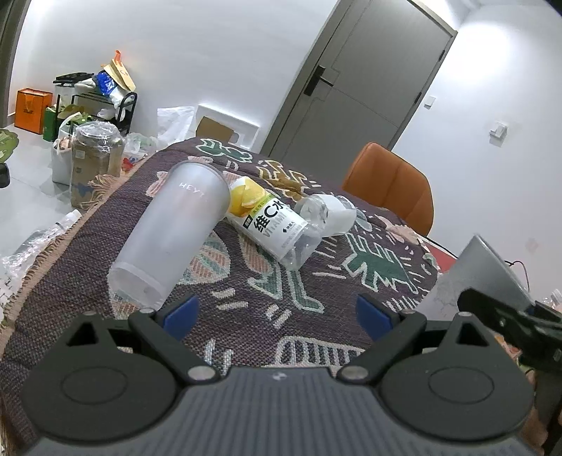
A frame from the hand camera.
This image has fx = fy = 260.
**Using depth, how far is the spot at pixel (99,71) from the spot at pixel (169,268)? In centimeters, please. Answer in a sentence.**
The Euclidean distance from the spot at pixel (99,71) to the spot at pixel (169,268) measures 198 cm.

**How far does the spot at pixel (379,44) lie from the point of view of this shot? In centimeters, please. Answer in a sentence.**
The depth of the spot at pixel (379,44) is 133 cm.

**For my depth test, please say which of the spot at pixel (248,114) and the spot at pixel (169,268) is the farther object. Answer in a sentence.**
Comparing the spot at pixel (248,114) with the spot at pixel (169,268), the object at greater depth is the spot at pixel (248,114).

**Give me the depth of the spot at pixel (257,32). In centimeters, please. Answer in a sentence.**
The picture puts the spot at pixel (257,32) at a depth of 129 cm.

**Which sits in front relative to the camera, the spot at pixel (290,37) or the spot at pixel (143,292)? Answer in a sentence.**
Of the spot at pixel (290,37) and the spot at pixel (143,292), nearest the camera position is the spot at pixel (143,292).

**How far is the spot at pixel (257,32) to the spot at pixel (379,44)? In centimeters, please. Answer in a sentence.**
The estimated distance from the spot at pixel (379,44) to the spot at pixel (257,32) is 83 cm.

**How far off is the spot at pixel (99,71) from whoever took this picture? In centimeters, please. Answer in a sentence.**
In camera coordinates, the spot at pixel (99,71) has a depth of 125 cm.

